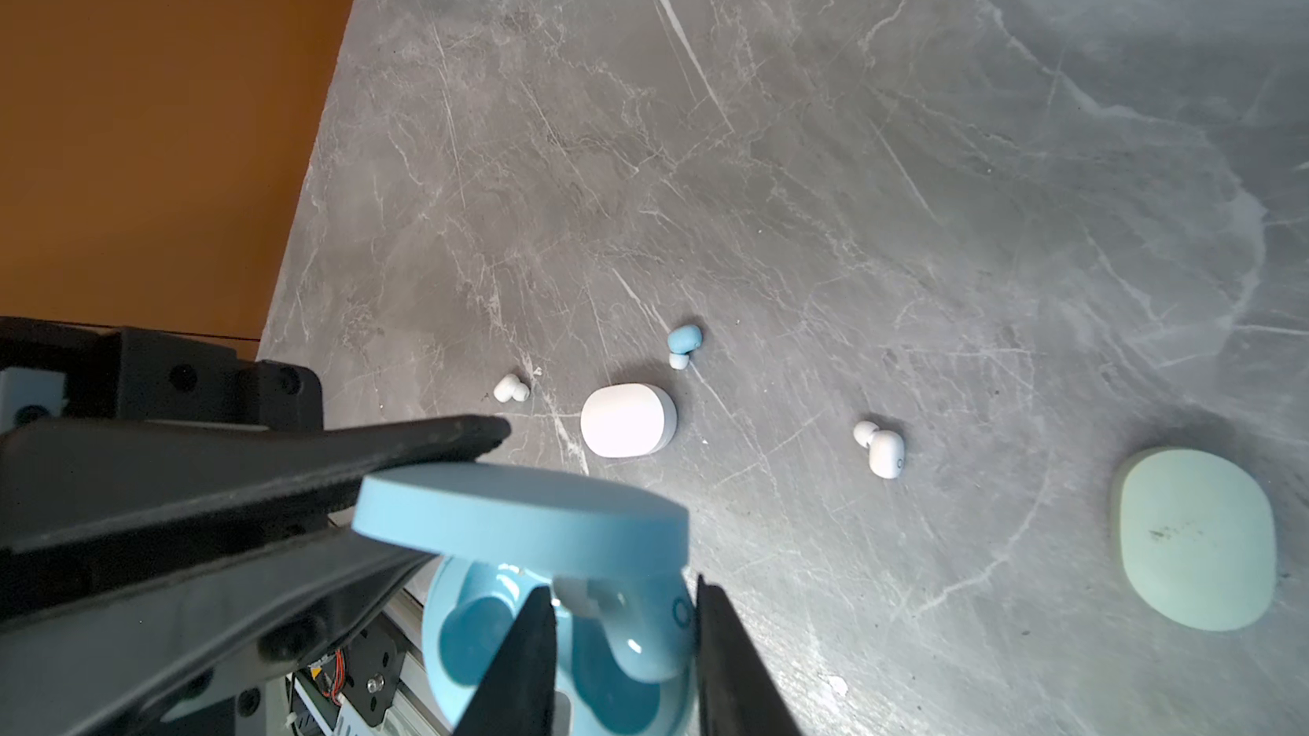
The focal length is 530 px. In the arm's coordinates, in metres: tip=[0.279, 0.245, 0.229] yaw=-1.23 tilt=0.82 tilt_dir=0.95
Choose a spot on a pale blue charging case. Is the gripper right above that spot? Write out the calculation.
Pale blue charging case: pixel (512, 523)
Where the gripper would land: (628, 615)
Gap right in the picture ≈ -0.002 m
Gap up in the picture ≈ 0.019 m
Picture right, in the arm's axes = (cos(yaw), sin(yaw)) = (cos(-1.23), sin(-1.23)) = (0.334, -0.942)
Picture up, in the arm's axes = (-sin(yaw), cos(yaw)) = (0.942, 0.334)
Move = gap right × picture right + gap up × picture up = -0.002 × (0.334, -0.942) + 0.019 × (0.942, 0.334) = (0.017, 0.008) m
Goal = tip + move = (0.279, 0.245) + (0.017, 0.008) = (0.296, 0.253) m
Distance to move = √(0.017² + 0.008²) = 0.019 m
Lined up (within 0.02 m)? 0.019 < 0.02, so yes
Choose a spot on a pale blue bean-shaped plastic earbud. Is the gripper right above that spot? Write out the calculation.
Pale blue bean-shaped plastic earbud: pixel (644, 608)
Where the gripper would land: (628, 615)
Gap right in the picture ≈ 0.003 m
Gap up in the picture ≈ 0.002 m
Picture right, in the arm's axes = (cos(yaw), sin(yaw)) = (cos(-1.23), sin(-1.23)) = (0.334, -0.942)
Picture up, in the arm's axes = (-sin(yaw), cos(yaw)) = (0.942, 0.334)
Move = gap right × picture right + gap up × picture up = 0.003 × (0.334, -0.942) + 0.002 × (0.942, 0.334) = (0.003, -0.002) m
Goal = tip + move = (0.279, 0.245) + (0.003, -0.002) = (0.282, 0.243) m
Distance to move = √(0.003² + (-0.002)²) = 0.004 m
Lined up (within 0.02 m)? 0.004 < 0.02, so yes
